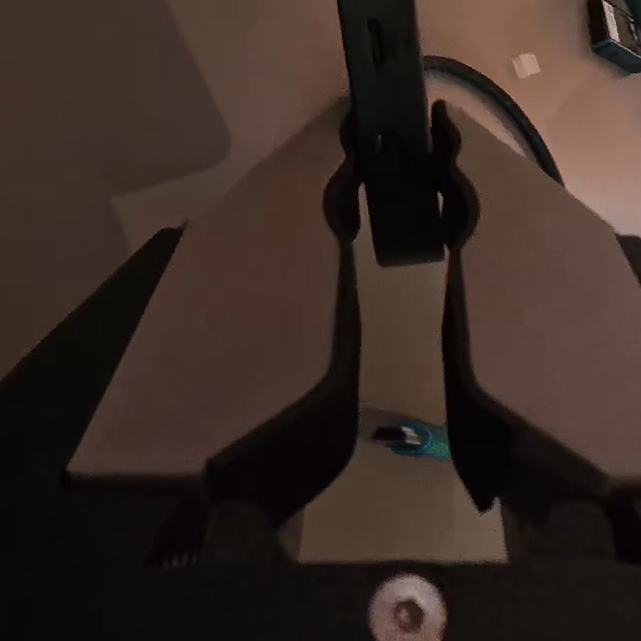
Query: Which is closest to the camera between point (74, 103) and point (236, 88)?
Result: Closer: point (74, 103)
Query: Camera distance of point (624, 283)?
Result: Roughly 3.3 inches from the viewpoint.
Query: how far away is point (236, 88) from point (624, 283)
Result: 6.4 inches
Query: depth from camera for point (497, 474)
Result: The camera is 3.0 inches from point (497, 474).
